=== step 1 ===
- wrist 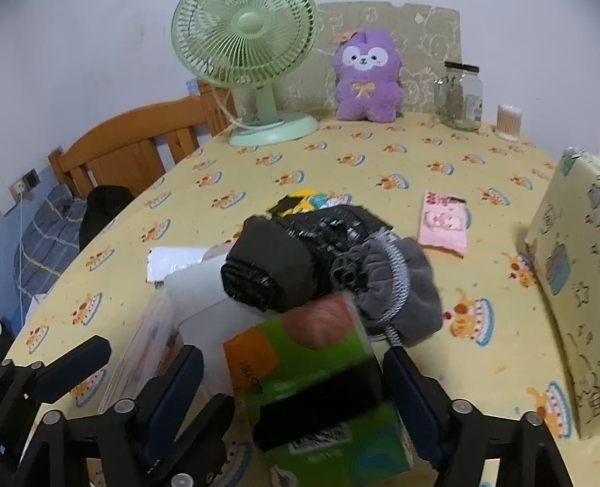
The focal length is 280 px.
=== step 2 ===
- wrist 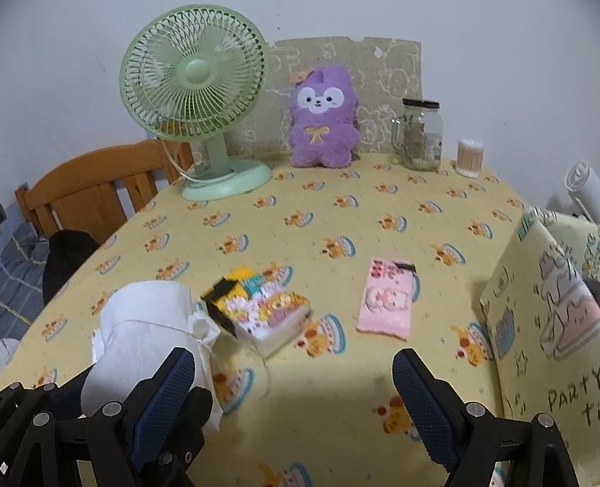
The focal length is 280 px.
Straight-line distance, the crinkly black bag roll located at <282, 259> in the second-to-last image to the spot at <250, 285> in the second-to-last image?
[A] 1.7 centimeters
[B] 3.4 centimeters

[A]

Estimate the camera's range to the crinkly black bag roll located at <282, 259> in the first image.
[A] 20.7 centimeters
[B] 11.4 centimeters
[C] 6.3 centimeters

[B]

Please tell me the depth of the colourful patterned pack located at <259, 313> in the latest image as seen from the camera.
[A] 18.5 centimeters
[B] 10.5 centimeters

[A]

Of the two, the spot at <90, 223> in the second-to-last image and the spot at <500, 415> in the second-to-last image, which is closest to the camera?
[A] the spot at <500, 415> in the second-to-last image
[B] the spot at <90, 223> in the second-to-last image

[A]

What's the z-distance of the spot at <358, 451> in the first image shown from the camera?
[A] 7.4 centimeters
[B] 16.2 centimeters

[A]

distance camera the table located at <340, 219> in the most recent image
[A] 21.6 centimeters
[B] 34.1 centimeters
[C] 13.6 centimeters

[B]

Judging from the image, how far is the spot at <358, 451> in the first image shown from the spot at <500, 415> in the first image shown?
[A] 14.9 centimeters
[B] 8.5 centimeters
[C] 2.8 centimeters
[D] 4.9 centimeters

[B]

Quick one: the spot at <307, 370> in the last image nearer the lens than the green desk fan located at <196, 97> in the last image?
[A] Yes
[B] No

[A]

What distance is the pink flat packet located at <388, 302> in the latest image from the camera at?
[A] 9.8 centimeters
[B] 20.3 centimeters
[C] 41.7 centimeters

[B]

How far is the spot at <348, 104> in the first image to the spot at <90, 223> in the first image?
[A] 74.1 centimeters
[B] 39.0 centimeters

[A]

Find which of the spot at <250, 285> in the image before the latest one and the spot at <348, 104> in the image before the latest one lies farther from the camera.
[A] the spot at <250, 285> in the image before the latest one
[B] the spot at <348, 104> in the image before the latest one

[B]

